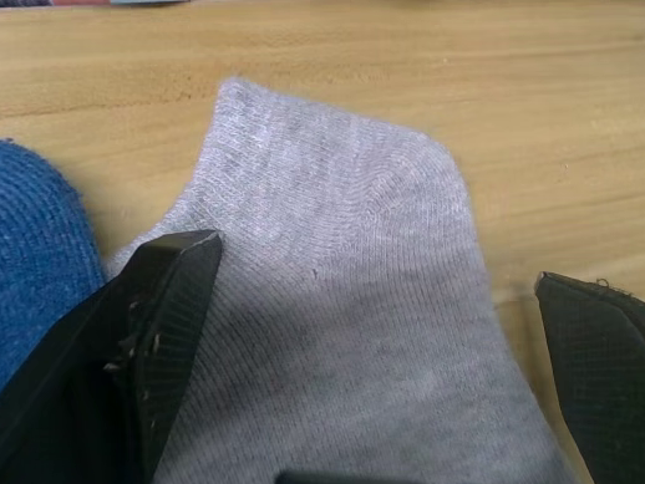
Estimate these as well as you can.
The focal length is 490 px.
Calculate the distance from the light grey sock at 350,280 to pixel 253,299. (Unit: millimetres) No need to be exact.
The distance is about 22 millimeters.

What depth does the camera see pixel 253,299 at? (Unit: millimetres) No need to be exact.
It's roughly 102 millimeters from the lens.

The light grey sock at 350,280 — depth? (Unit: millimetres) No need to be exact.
The depth is 110 millimeters.

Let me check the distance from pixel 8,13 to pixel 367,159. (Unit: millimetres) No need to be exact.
I get 106 millimeters.

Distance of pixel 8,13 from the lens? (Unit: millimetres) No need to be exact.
It's 136 millimeters away.

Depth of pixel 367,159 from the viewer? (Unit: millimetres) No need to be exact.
The camera is 125 millimeters from pixel 367,159.

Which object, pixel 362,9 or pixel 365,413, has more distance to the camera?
Pixel 362,9 lies farther out.

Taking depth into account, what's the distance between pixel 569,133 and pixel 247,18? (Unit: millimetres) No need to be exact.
It comes to 106 millimeters.

